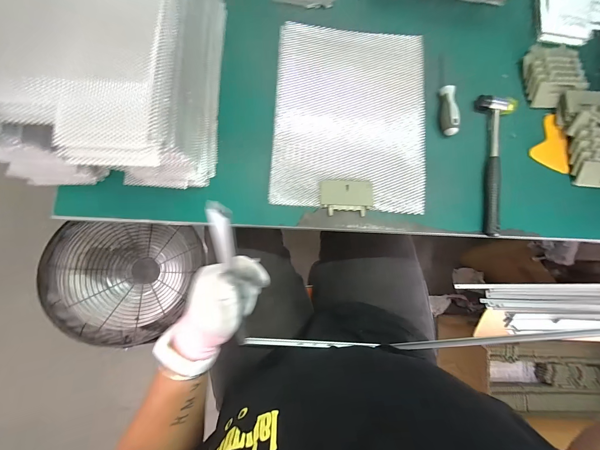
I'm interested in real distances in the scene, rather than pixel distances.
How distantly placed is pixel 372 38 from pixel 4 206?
155.2 centimetres

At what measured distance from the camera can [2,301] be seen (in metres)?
1.251

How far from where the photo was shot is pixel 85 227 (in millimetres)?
708

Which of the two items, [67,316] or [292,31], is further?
[67,316]

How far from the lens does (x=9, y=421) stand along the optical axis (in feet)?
4.363

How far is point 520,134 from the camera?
461 millimetres

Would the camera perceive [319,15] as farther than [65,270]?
No

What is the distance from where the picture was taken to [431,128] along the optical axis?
1.543ft

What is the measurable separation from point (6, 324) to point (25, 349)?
18.8cm

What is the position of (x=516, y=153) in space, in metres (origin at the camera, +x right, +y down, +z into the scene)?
(0.382, -0.127, 0.465)

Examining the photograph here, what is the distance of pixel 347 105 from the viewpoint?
45.1cm

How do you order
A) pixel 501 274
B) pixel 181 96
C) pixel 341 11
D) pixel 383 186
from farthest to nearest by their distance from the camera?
pixel 501 274
pixel 341 11
pixel 383 186
pixel 181 96

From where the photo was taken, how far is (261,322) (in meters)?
0.470

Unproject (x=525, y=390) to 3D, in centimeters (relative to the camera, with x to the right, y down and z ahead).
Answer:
(69.2, 50.9, 80.8)

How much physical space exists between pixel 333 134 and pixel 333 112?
0.144ft

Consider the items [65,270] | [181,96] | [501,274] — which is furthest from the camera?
[501,274]

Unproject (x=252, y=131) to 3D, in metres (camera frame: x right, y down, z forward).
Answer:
(-0.099, -0.195, 0.547)

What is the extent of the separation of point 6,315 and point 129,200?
4.858 ft

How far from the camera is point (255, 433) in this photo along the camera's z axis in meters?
0.231

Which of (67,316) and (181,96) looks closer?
(181,96)

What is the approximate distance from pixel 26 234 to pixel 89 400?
112.0 cm

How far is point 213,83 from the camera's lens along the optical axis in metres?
0.424

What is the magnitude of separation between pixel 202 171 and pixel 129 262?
56.5 cm
